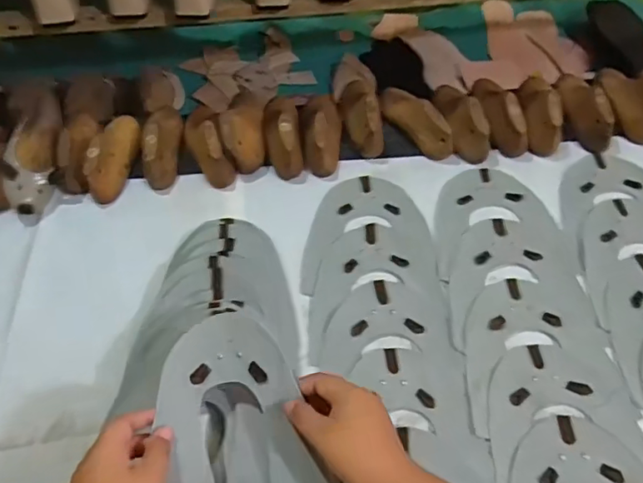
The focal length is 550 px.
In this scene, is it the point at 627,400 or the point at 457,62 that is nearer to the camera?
the point at 627,400

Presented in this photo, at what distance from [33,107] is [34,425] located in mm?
377

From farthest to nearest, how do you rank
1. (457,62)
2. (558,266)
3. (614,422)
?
1. (457,62)
2. (558,266)
3. (614,422)

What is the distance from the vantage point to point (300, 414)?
43.9 cm

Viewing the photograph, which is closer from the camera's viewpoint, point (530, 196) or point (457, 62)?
point (530, 196)

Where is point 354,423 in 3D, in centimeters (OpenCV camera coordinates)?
(2.5, 13.7, 41.2)

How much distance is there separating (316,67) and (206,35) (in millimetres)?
232

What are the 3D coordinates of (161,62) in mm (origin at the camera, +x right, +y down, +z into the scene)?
(-330, -369, 1129)

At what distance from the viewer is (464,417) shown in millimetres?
507

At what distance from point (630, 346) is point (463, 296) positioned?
0.168 metres

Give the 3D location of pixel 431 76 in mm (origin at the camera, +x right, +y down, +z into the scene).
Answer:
(197, -298, 987)

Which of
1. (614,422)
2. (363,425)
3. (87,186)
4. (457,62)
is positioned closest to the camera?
(363,425)

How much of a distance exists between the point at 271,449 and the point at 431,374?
0.562 ft

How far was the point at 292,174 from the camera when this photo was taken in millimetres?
666

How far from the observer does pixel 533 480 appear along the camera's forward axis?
475 millimetres

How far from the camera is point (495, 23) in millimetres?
1110

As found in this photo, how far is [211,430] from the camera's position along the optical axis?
1.667 feet

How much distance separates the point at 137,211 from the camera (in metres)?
0.669

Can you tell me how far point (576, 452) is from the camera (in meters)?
0.490

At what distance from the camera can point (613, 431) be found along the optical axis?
0.498 m

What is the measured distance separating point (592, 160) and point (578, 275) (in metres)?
0.171

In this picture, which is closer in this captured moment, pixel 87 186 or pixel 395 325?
pixel 395 325

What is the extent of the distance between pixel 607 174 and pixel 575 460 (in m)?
0.356
